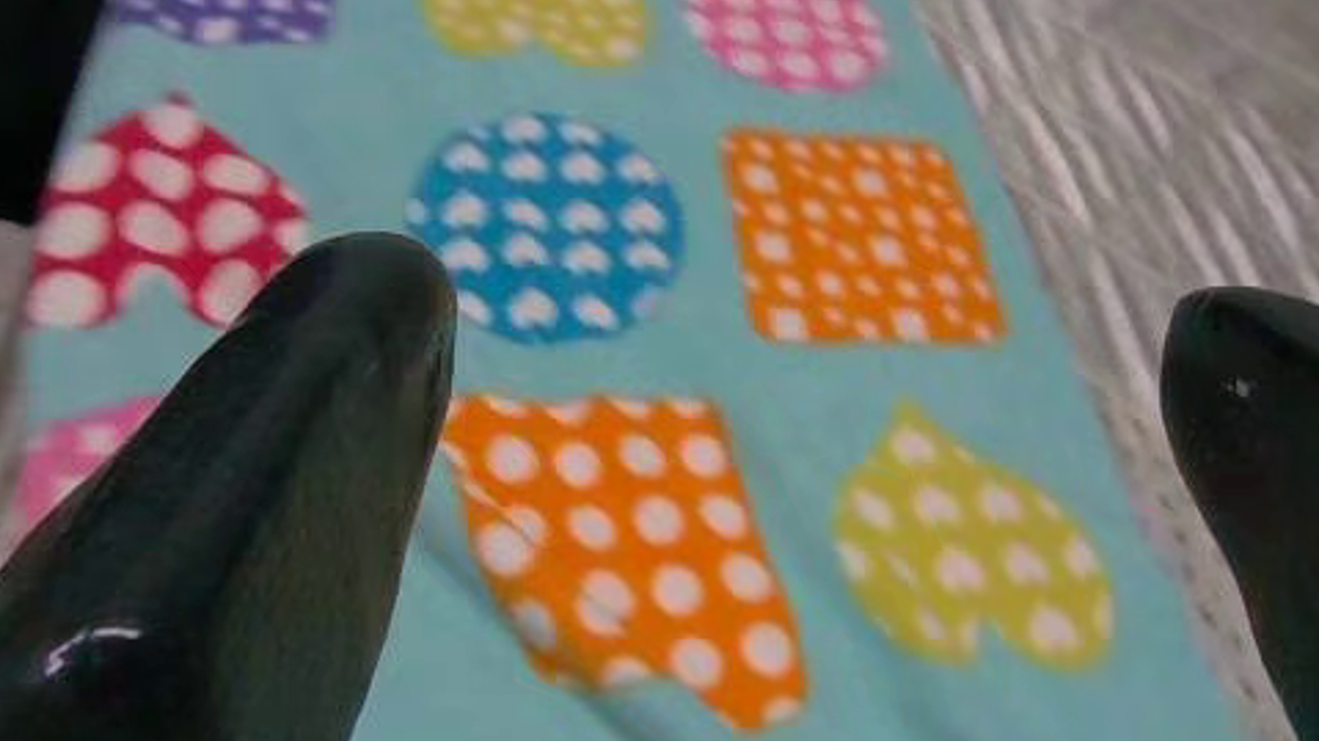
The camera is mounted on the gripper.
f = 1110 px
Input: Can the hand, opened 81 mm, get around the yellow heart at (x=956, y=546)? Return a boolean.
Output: False
